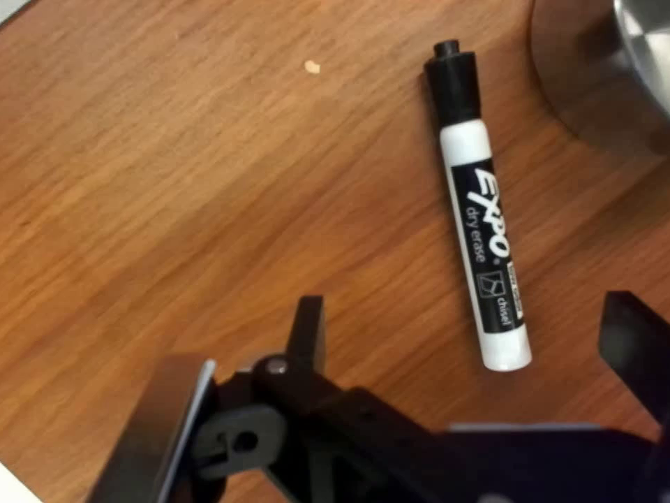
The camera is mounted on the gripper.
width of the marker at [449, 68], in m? roughly 0.017 m
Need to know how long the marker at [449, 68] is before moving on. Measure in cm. Roughly 11.8 cm at its longest.
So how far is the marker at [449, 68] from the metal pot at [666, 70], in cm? Around 8.3 cm, point to point.
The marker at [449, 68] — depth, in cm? The camera is 16.9 cm from the marker at [449, 68].
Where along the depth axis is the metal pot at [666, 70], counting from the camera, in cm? Maybe 18.6 cm.
